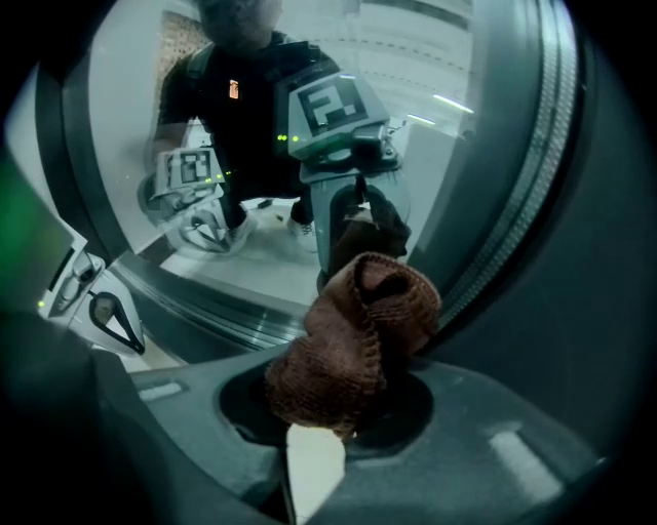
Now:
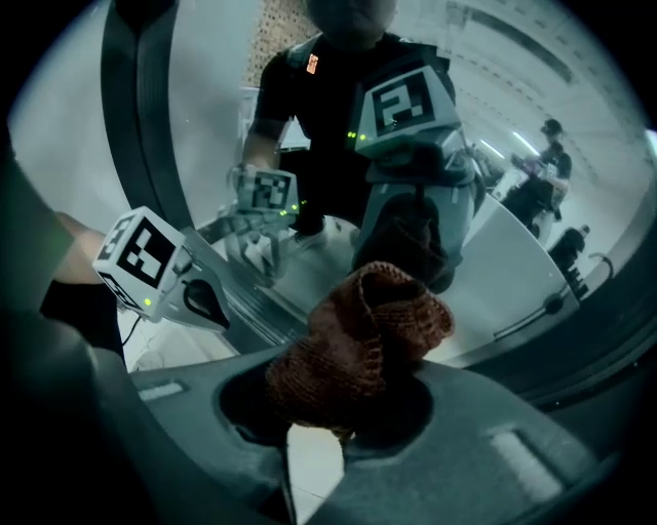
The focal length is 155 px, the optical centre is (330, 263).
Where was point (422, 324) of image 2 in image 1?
on the gripper
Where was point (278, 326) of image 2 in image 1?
[205, 311]
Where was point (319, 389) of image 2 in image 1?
on the gripper
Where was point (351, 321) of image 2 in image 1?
on the gripper
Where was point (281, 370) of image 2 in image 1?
on the gripper
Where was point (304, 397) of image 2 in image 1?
on the gripper
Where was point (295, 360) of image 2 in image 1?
on the gripper
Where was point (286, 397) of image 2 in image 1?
on the gripper
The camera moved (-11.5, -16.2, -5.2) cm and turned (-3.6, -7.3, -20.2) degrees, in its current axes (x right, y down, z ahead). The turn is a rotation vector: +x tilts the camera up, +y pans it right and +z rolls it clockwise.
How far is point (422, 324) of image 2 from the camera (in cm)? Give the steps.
In image 1: it moves with the camera, so can't triangulate
Depth ~ 7.4 cm
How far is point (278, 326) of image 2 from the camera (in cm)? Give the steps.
In image 1: (205, 311)
Lens distortion: too large to triangulate
Depth ~ 35.4 cm
